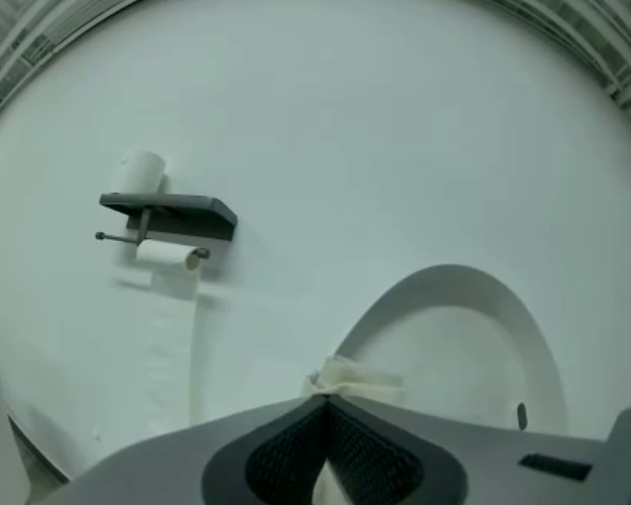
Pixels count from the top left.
How far back from the lens is the lid at pixel column 467, row 343, in m?
0.223

Is the spot at column 232, row 216 set back farther from the camera than the spot at column 474, row 298? (yes/no)
Yes

Estimate the camera's range to the spot at column 386, row 278. [m]
0.382

distance from camera to the spot at column 509, row 349, in m?
0.217

The spot at column 487, row 326 and the spot at column 453, row 219: which of them is farther from the lens?
spot at column 453, row 219

Compute the depth of the spot at column 417, row 371 in camera coordinates. [m]
0.209

For the log: distance between the spot at column 232, row 216 and the lid at pixel column 467, row 343, in m?
0.418

